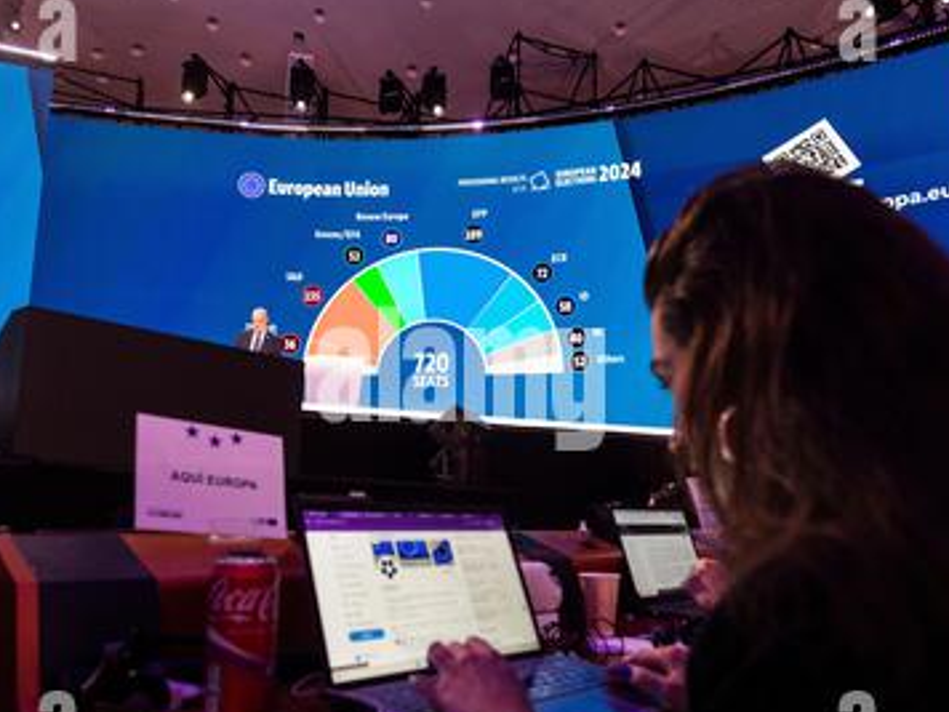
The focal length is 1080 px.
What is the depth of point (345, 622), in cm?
94.3
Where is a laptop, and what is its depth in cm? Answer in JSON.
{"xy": [441, 604], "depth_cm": 104.4}
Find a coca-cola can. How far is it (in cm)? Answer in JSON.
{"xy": [241, 644], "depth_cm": 83.9}
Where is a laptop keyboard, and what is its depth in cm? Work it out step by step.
Location: (529, 670)
Endpoints: (369, 700), (601, 670)
Span in pixels = √((601 - 369)² + (700 - 670)²) = 234 px
True span ≈ 21.7 cm
Distance = focal length × true span / span in pixels = 1080 × 21.7 / 234 = 100.2 cm
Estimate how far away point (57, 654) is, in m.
0.88
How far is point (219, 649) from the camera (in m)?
0.84
